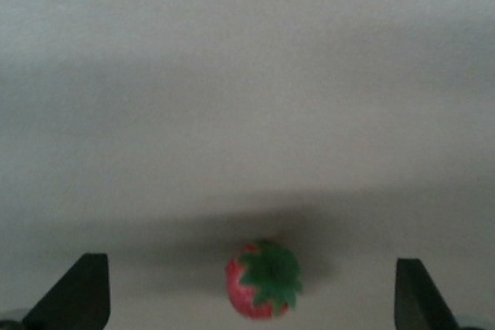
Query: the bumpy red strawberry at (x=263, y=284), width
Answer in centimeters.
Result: 3 cm
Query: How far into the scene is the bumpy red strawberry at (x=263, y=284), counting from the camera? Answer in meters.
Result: 0.20 m
